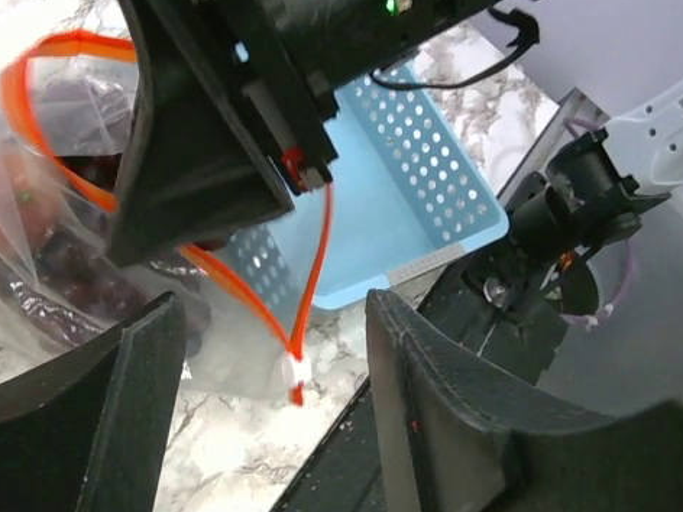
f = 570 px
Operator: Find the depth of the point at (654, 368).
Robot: 0.592 metres
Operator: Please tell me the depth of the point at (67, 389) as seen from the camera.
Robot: 0.080 metres
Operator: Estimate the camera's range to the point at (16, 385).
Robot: 0.081 metres
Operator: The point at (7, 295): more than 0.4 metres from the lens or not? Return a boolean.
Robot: false
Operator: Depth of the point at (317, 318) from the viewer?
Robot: 0.443 metres
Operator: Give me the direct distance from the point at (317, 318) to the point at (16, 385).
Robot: 0.364 metres
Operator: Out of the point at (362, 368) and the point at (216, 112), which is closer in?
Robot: the point at (216, 112)
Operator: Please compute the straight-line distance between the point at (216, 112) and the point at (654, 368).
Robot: 0.562 metres
